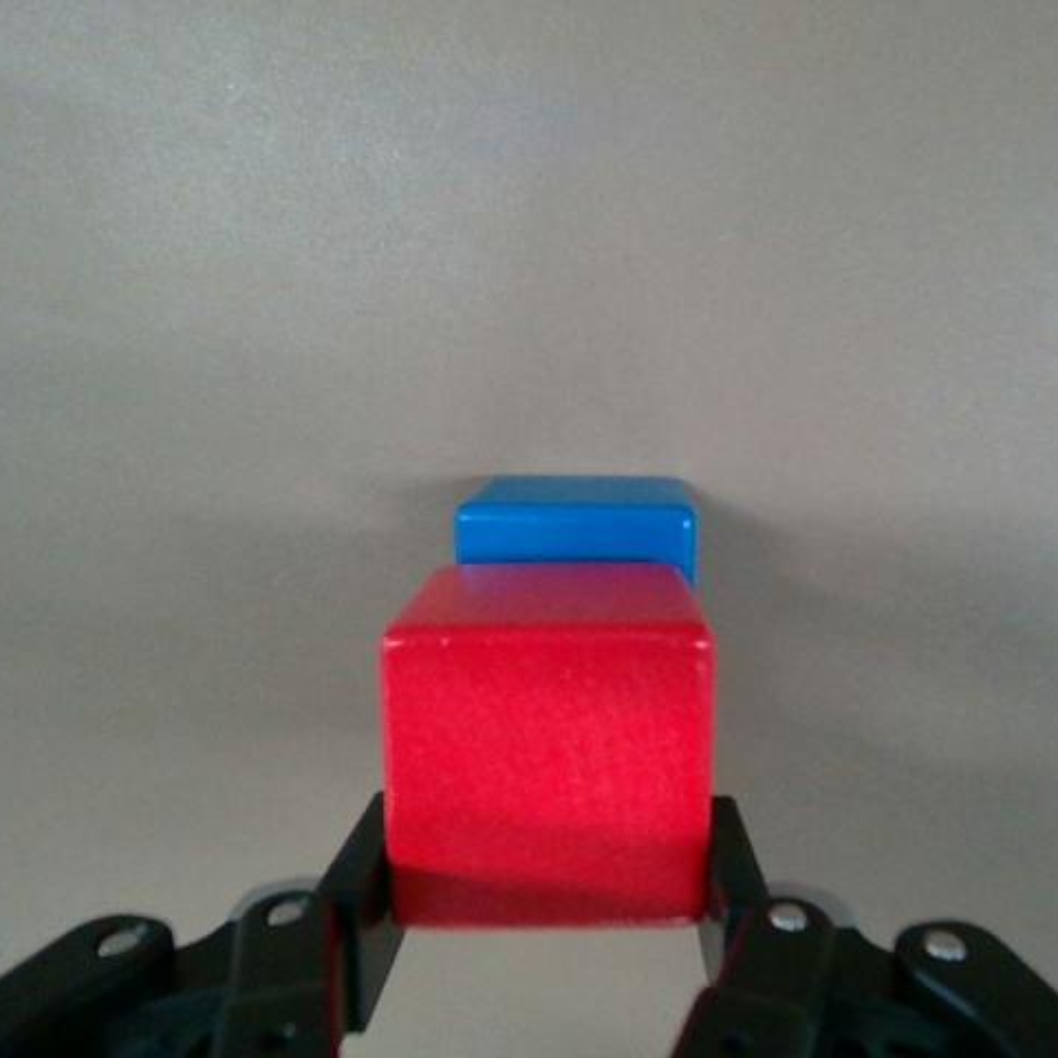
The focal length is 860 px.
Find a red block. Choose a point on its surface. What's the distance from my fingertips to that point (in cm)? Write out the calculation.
Where the fingertips would meet: pixel (562, 843), depth ≈ 16.4 cm
Red block: pixel (547, 688), depth ≈ 12.9 cm
Ahead = object depth − fingertip depth = 12.9 − 16.4 = -3.5 cm
Right of the fingertips ≈ 0.0 cm
Down from the fingertips ≈ -3.6 cm
Straight-line distance = √(ahead² + right² + down²) = √((-3.5)² + 0.0² + (-3.6)²) = 5.0 cm
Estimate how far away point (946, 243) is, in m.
0.210
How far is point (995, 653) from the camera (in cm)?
23.0
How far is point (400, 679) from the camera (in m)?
0.128
